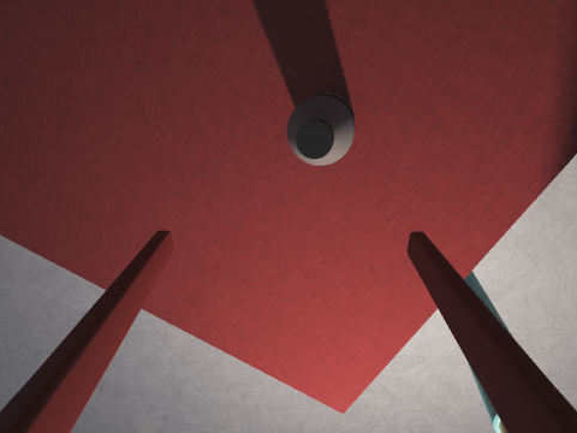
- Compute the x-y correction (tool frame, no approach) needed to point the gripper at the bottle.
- 2.2 centimetres right; 0.7 centimetres up
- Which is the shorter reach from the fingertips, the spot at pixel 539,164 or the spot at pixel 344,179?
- the spot at pixel 344,179
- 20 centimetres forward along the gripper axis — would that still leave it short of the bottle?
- no
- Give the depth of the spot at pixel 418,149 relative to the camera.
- ~38.3 centimetres
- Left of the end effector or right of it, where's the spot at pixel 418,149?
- right
